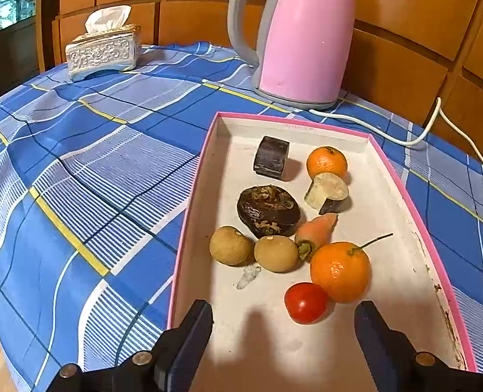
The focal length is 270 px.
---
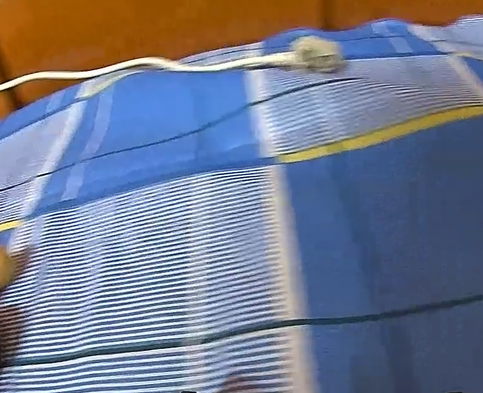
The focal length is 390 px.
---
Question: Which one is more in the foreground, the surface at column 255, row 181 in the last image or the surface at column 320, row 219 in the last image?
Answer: surface at column 320, row 219 in the last image

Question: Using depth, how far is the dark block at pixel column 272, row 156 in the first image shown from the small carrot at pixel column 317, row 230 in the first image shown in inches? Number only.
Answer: 3.3

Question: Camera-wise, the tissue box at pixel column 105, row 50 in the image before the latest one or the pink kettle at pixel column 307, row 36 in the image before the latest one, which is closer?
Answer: pink kettle

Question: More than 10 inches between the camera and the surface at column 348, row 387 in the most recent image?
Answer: nope

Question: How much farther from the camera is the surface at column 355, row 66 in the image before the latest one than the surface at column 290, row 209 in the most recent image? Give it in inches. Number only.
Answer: 11.2

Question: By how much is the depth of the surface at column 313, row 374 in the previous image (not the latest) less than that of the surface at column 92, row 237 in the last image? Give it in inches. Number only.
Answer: 3.2

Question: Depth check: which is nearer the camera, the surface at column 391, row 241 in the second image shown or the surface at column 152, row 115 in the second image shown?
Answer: surface at column 391, row 241 in the second image shown

